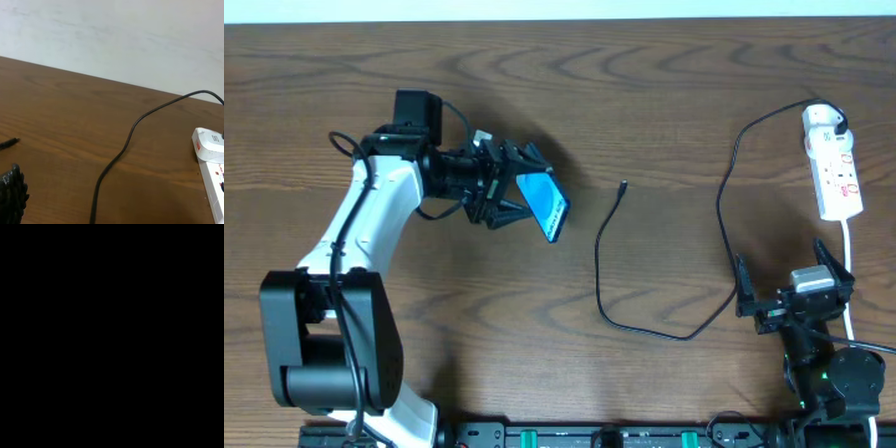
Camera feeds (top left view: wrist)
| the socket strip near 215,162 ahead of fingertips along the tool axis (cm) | 20 |
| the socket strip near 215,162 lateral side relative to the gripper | right |
